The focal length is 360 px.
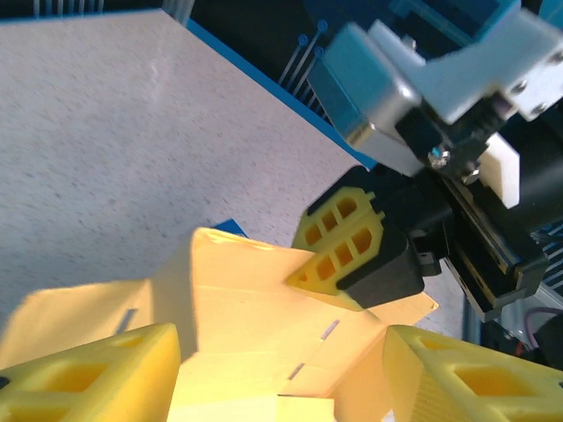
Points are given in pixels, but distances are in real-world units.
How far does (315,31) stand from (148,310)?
2.019ft

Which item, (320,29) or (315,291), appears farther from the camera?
(320,29)

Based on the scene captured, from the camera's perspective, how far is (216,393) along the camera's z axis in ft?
0.775

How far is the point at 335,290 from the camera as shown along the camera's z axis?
6.49 inches

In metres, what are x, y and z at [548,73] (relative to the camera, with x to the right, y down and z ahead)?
(0.062, -0.032, 0.083)

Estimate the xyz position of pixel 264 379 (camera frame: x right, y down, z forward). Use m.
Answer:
(-0.012, 0.119, 0.253)

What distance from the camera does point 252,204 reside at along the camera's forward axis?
44.6cm

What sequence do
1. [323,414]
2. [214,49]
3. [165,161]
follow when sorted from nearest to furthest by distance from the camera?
[323,414]
[165,161]
[214,49]

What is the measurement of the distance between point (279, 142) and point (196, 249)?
44.3 centimetres

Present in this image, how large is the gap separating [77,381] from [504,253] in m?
0.137

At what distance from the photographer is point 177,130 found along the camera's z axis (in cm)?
46.7

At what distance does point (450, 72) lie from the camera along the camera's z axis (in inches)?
3.61

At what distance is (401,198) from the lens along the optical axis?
0.153m

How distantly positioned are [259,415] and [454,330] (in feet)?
1.052

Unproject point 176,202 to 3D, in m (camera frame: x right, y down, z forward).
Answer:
(-0.114, -0.010, 0.390)

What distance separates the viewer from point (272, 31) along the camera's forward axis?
0.670 m

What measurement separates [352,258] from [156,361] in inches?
4.16

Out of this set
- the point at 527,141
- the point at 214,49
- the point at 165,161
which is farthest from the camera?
the point at 214,49

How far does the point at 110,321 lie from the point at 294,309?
10.0cm

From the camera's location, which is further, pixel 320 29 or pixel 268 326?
pixel 320 29

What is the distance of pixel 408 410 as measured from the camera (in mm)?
77

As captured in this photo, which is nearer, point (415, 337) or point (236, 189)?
point (415, 337)

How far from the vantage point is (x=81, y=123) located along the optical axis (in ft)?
1.307
